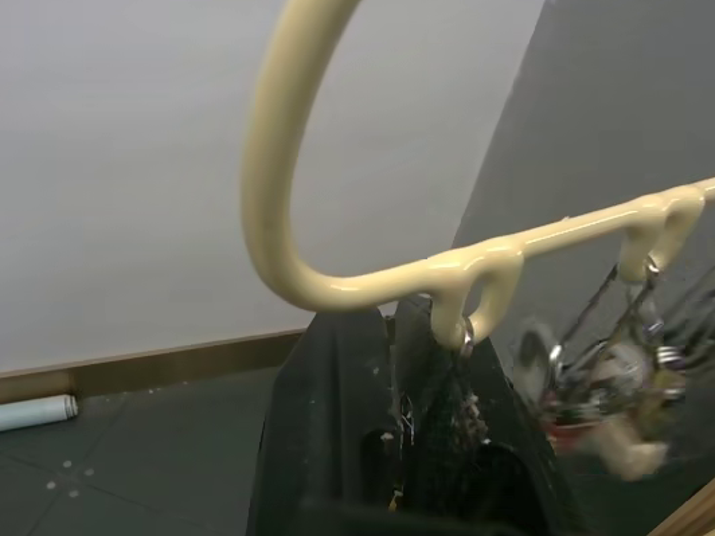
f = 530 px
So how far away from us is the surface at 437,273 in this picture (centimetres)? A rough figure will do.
7 centimetres
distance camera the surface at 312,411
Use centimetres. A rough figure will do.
6 centimetres
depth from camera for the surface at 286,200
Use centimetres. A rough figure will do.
7 centimetres
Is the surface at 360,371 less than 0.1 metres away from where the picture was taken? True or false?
true
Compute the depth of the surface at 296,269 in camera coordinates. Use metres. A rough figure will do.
0.07 metres
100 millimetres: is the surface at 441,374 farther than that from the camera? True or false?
false
